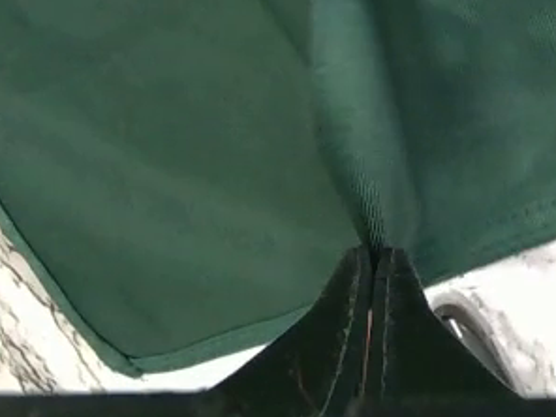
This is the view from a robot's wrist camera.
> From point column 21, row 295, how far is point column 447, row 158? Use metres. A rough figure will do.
Approximately 0.13 m
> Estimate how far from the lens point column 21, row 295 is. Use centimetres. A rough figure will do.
Approximately 22 cm
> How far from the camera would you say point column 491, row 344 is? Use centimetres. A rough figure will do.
Approximately 18 cm
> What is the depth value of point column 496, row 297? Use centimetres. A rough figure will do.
Approximately 18 cm
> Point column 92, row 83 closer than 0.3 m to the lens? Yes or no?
Yes
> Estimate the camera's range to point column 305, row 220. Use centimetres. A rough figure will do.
Approximately 18 cm
